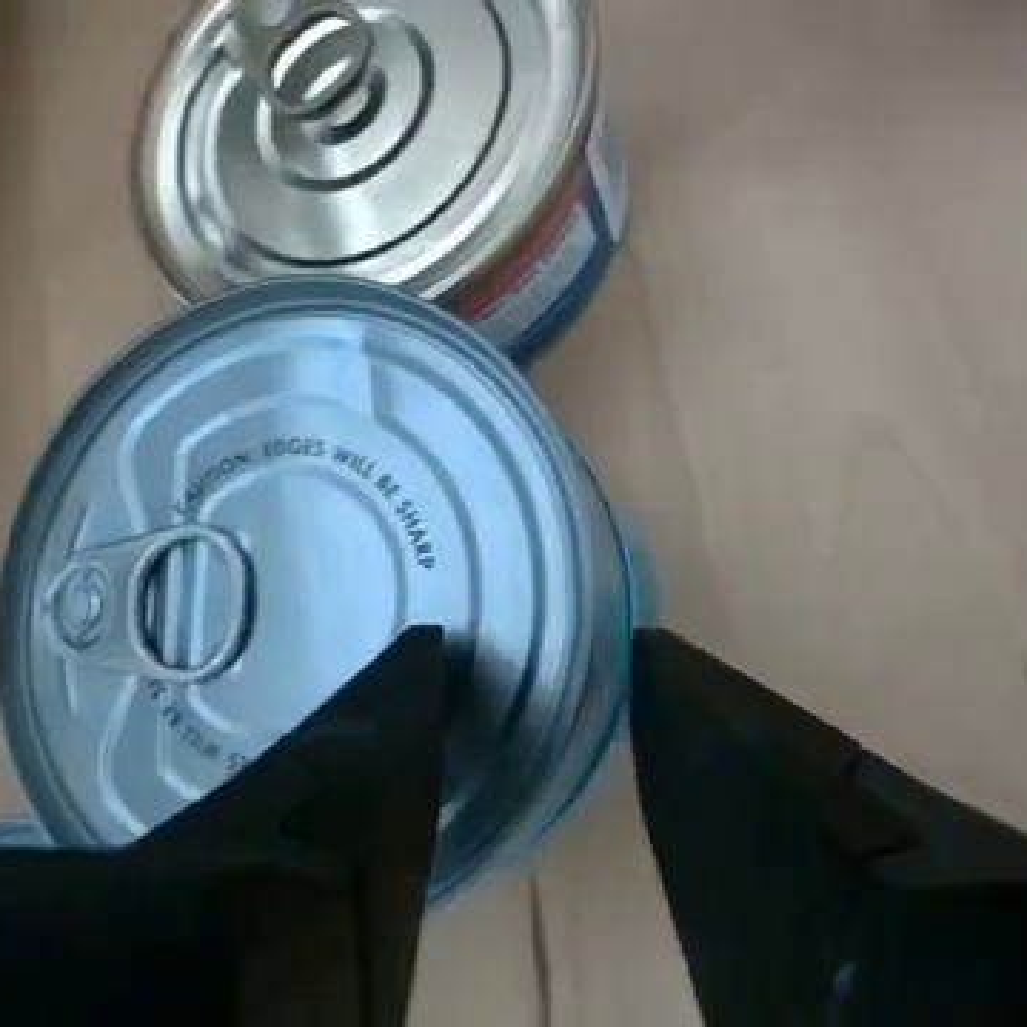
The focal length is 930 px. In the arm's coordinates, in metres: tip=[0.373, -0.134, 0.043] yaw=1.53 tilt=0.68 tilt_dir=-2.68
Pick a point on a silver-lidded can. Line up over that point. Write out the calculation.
Silver-lidded can: at (315, 583)
Going straight down, the gripper lands at: (521, 683)
Offset right in the picture ≈ -0.024 m
Offset up in the picture ≈ 0.012 m
Picture right, in the arm's axes = (cos(yaw), sin(yaw)) = (cos(1.53), sin(1.53)) = (0.041, 0.999)
Picture up, in the arm's axes = (-sin(yaw), cos(yaw)) = (-0.999, 0.041)
Move = offset right × picture right + offset up × picture up = -0.024 × (0.041, 0.999) + 0.012 × (-0.999, 0.041) = (-0.013, -0.023) m
Goal = tip + move = (0.373, -0.134) + (-0.013, -0.023) = (0.360, -0.157) m
Length of the move = √((-0.013)² + (-0.023)²) = 0.026 m
Lined up already (within 0.02 m)? 0.026 ≥ 0.02, so no
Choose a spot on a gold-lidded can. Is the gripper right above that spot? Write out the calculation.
Gold-lidded can: at (369, 129)
Going straight down, the gripper lands at: (521, 683)
Offset right in the picture ≈ -0.020 m
Offset up in the picture ≈ 0.079 m
Picture right, in the arm's axes = (cos(yaw), sin(yaw)) = (cos(1.53), sin(1.53)) = (0.041, 0.999)
Picture up, in the arm's axes = (-sin(yaw), cos(yaw)) = (-0.999, 0.041)
Move = offset right × picture right + offset up × picture up = -0.020 × (0.041, 0.999) + 0.079 × (-0.999, 0.041) = (-0.080, -0.017) m
Goal = tip + move = (0.373, -0.134) + (-0.080, -0.017) = (0.293, -0.151) m
Length of the move = √((-0.080)² + (-0.017)²) = 0.082 m
Lined up (within 0.02 m)? 0.082 ≥ 0.02, so no
